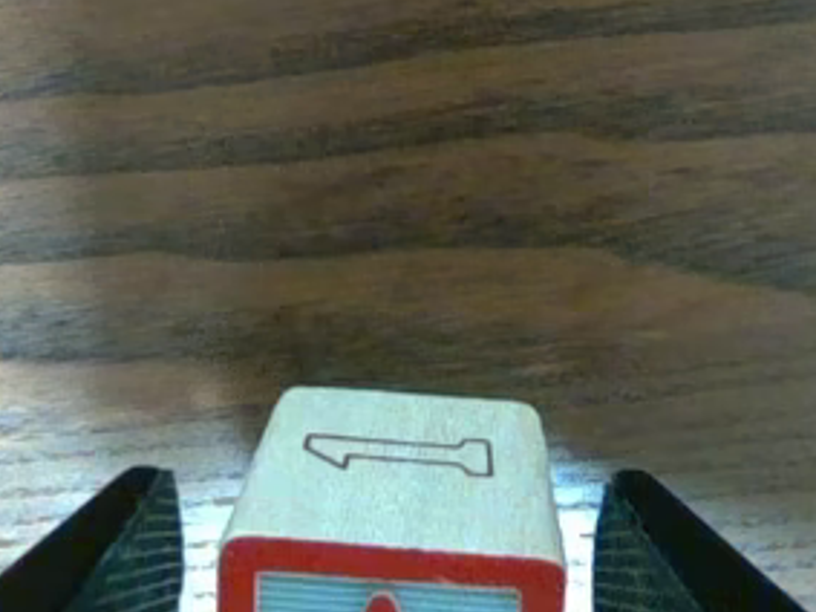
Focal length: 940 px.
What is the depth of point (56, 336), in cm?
11.1
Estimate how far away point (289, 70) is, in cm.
10.2
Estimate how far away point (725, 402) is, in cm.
10.7
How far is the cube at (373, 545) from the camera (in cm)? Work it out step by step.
Actual size ≈ 2.9 cm
Edge pixels: (223, 545), (560, 545)
Size in the image = 560 - 223 = 337 px
Distance from the camera = focal length · actual size / size in the image = 940 · 2.9 / 337 = 8.1 cm
